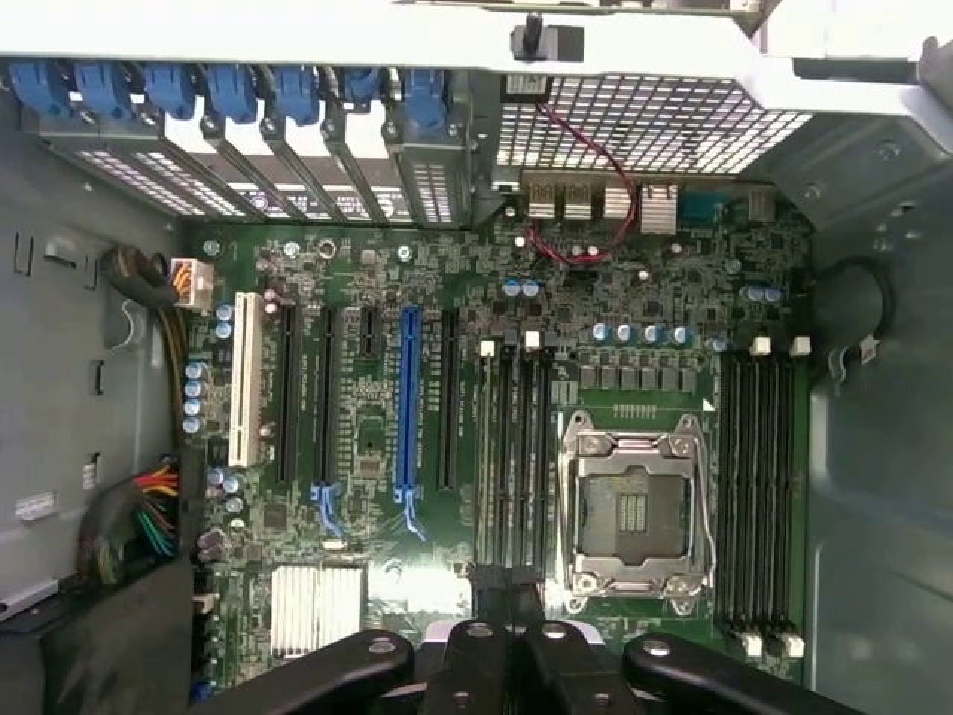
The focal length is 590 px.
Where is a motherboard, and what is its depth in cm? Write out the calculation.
Position in the image: (425, 410)
Edge pixels: (198, 443), (806, 435)
Span in pixels = sqrt((806 - 198)**2 + (443 - 435)**2) = 608 px
Real span ~ 31.4 cm
Depth = focal length * real span / span in pixels = 590 * 31.4 / 608 = 30.5 cm
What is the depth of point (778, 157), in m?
0.240
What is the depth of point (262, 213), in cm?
28.9
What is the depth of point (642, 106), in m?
0.204
